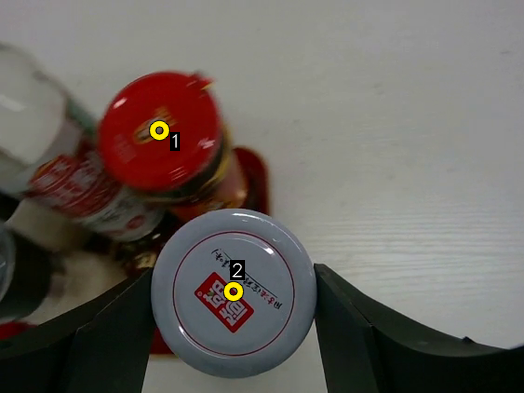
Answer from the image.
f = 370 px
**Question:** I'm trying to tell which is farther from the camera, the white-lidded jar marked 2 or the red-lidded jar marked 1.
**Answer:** the red-lidded jar

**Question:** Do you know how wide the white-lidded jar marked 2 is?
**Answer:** about 56 millimeters

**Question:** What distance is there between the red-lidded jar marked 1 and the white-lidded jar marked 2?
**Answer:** about 101 millimeters

